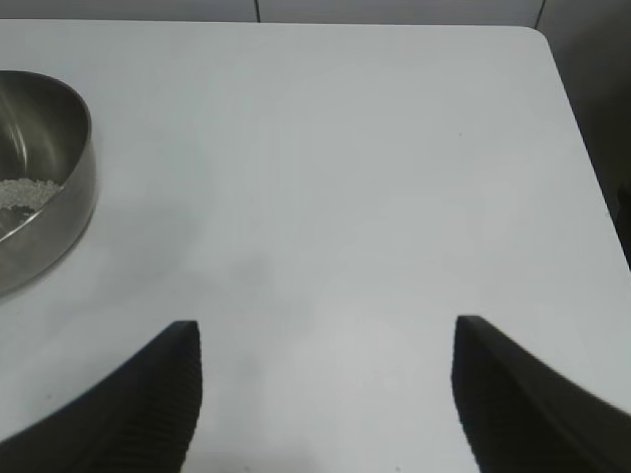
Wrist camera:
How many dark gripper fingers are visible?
Two dark gripper fingers are visible.
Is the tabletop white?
Yes, it is white.
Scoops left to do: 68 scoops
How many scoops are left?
68 scoops
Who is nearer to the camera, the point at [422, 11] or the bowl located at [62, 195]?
That's the bowl located at [62, 195].
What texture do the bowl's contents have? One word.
Grainy
